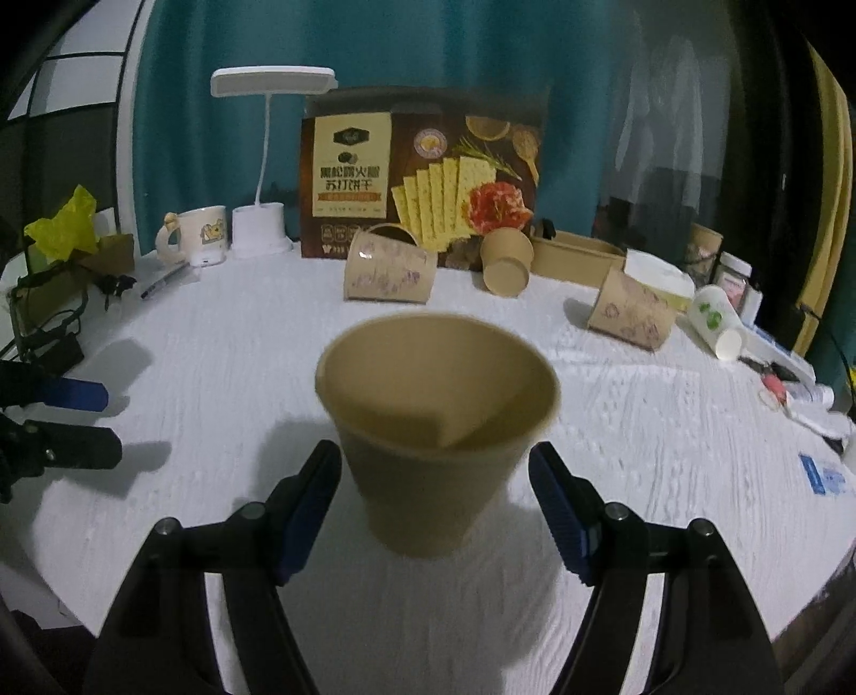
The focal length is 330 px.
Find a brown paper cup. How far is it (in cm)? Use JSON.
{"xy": [381, 269], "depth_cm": 29.8}
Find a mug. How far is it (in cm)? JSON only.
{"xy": [200, 230], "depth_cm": 40.9}
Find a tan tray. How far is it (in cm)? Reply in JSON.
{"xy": [578, 259], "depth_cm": 42.4}
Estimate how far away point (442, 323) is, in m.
0.126
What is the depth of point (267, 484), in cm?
14.2
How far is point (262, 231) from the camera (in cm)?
46.1
